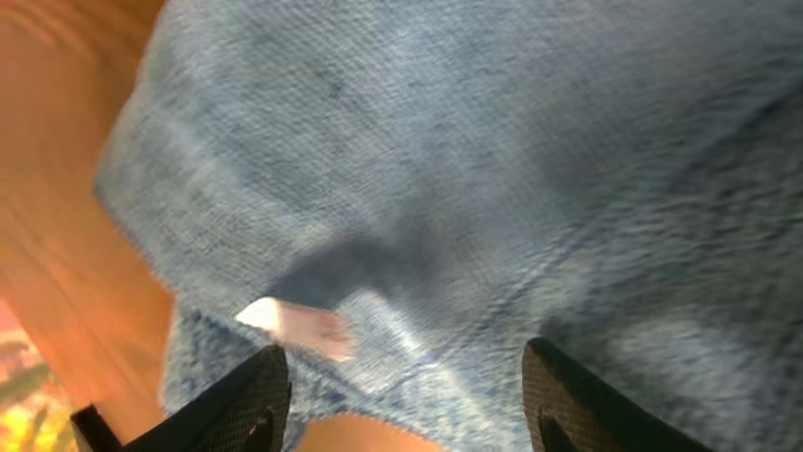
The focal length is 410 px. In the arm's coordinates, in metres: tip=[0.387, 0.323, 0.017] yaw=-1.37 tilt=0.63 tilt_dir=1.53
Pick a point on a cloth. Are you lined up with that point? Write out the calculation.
Cloth: at (483, 173)
Where the gripper would land if it went straight down: (446, 330)
Gap right in the picture ≈ 0.008 m
Gap up in the picture ≈ 0.045 m
Picture right, in the arm's axes = (cos(yaw), sin(yaw)) = (cos(-1.37), sin(-1.37)) = (0.199, -0.980)
Picture up, in the arm's axes = (-sin(yaw), cos(yaw)) = (0.980, 0.199)
Move = gap right × picture right + gap up × picture up = 0.008 × (0.199, -0.980) + 0.045 × (0.980, 0.199) = (0.046, 0.001) m
Goal = tip + move = (0.387, 0.323) + (0.046, 0.001) = (0.433, 0.324) m
Length of the move = √(0.046² + 0.001²) = 0.046 m
Lined up (within 0.02 m)? 0.046 ≥ 0.02, so no
